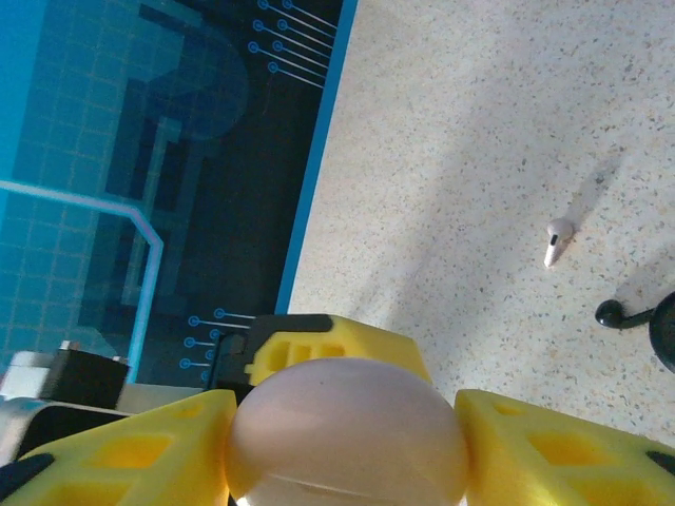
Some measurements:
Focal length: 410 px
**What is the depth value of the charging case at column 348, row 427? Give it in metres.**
Approx. 0.072m.

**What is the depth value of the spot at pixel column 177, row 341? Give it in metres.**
Approx. 0.680m.

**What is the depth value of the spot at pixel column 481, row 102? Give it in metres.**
Approx. 0.373m.

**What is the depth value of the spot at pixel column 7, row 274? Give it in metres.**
Approx. 0.567m.

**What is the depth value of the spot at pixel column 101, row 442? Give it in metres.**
Approx. 0.068m.

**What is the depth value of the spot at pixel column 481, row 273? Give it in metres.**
Approx. 0.337m.

